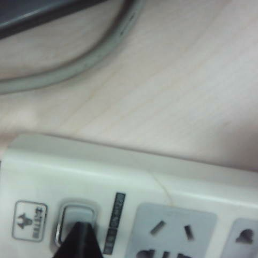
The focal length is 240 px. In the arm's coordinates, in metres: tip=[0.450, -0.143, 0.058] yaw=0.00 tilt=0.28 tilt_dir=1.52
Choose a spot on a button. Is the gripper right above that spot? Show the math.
Button: pixel (74, 220)
Where the gripper would land: (88, 186)
Gap right in the picture ~ -0.003 m
Gap up in the picture ~ 0.004 m
Picture right, in the arm's axes = (cos(yaw), sin(yaw)) = (cos(0.00), sin(0.00)) = (1.000, 0.000)
Picture up, in the arm's axes = (-sin(yaw), cos(yaw)) = (0.000, 1.000)
Move = gap right * picture right + gap up * picture up = -0.003 * (1.000, 0.000) + 0.004 * (0.000, 1.000) = (-0.003, 0.004) m
New position = tip + move = (0.450, -0.143) + (-0.003, 0.004) = (0.447, -0.139) m
Distance to move = sqrt((-0.003)**2 + 0.004**2) = 0.005 m
Lined up (within 0.02 m)? 0.005 < 0.02, so yes
